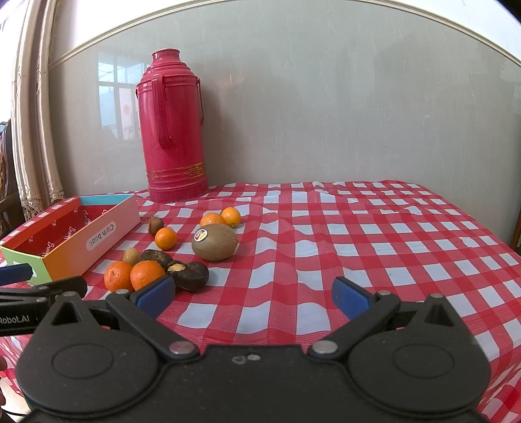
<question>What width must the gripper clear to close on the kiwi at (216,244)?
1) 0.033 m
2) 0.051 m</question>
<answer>2</answer>
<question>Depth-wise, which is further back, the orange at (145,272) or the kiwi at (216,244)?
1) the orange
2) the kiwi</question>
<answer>2</answer>
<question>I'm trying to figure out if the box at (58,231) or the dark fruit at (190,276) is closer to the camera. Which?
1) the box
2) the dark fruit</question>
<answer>2</answer>
